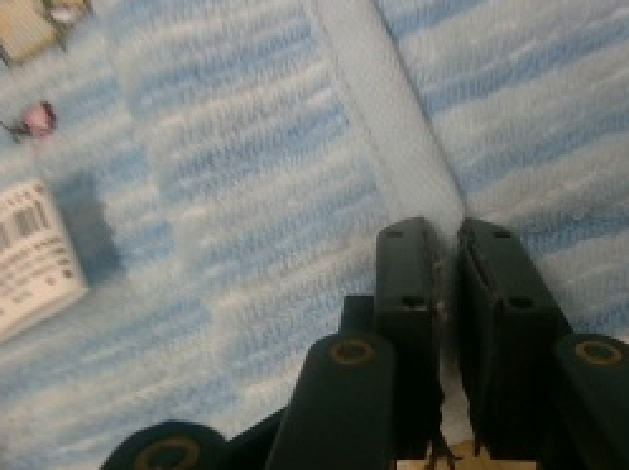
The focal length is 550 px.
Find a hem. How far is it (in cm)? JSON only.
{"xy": [385, 102], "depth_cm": 10.7}
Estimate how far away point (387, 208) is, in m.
0.104
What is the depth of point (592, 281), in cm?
9.7
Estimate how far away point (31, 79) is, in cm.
12.2
